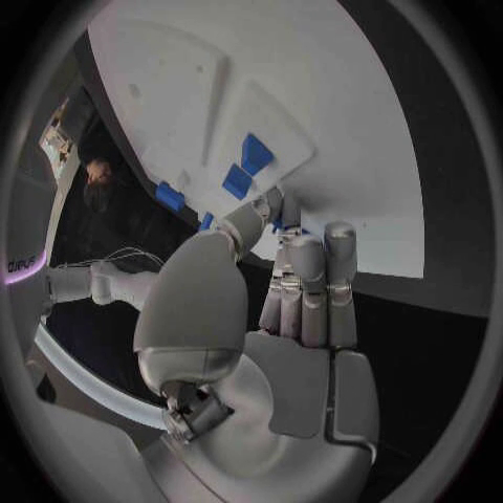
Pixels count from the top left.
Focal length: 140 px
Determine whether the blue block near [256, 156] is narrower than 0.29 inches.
no
